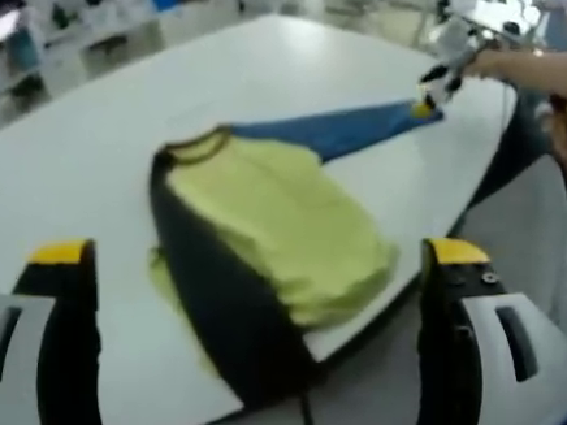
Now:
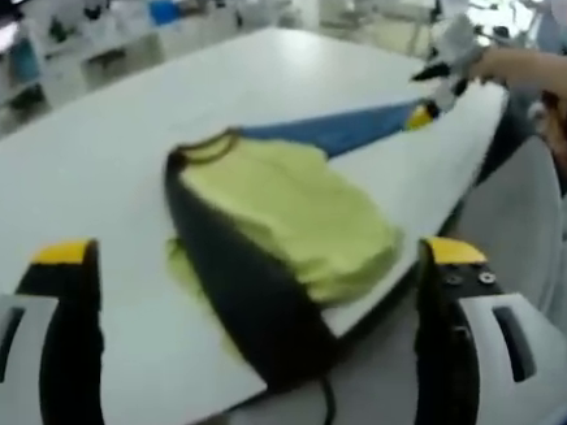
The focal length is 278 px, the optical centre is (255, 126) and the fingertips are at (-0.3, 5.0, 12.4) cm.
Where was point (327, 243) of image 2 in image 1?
[314, 262]
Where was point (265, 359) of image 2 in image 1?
[243, 378]
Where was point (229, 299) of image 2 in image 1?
[207, 314]
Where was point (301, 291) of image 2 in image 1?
[282, 313]
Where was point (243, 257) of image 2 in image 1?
[226, 270]
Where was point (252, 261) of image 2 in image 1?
[235, 275]
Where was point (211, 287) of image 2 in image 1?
[189, 302]
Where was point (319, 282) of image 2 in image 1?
[302, 305]
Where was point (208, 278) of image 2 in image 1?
[186, 293]
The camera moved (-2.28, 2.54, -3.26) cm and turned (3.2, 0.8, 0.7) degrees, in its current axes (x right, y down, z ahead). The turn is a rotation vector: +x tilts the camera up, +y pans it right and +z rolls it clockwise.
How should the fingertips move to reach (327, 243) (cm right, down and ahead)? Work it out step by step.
Same point in image 1: (314, 262)
Lens distortion: large, but it has little effect on this depth
Corrected for the turn = (314, 262) rotated by (-3.2, -0.8, -0.7) degrees = (313, 281)
Disparity in y = 281 - 243 = 38 px
Pixels from centre = 281 - 126 = 155 px
Depth = (focal length · move down - pixels from centre · move ahead) / disparity = (278 · 2.54 - 155 · (-3.26)) / 38 = (706.12 - (-505.3)) / 38 = 1211.42 / 38 = 31.9 cm
Right of the camera ≈ 9.0 cm
Down from the camera ≈ 14.7 cm
From the fingertips = (right, down, depth) - fingertips = (9.0, 14.7, 31.9) - (-0.3, 5.0, 12.4) = (9.3, 9.7, 19.5) cm
Between the fingers? no
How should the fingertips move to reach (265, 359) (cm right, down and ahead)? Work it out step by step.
Same point in image 1: (243, 378)
Lens distortion: too large to triangulate
Depth by eye ≈ 20.0 cm
Right of the camera ≈ 1.0 cm
Down from the camera ≈ 22.8 cm
From the fingertips = (right, down, depth) - fingertips = (1.0, 22.8, 20.0) - (-0.3, 5.0, 12.4) = (1.3, 17.8, 7.6) cm
Between the fingers? no
